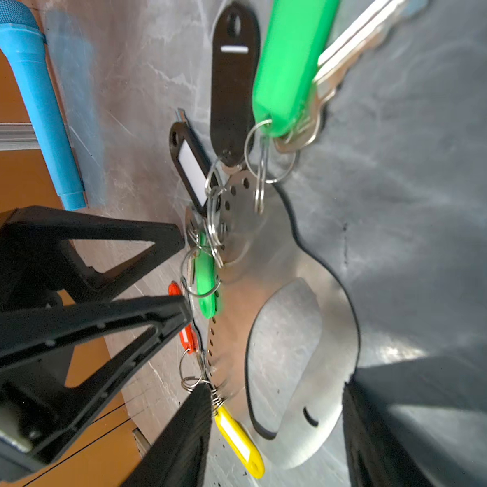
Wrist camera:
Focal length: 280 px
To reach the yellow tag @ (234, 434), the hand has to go left.
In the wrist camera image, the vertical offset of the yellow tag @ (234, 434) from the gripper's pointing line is 10 centimetres down.
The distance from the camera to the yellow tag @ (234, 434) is 18 centimetres.
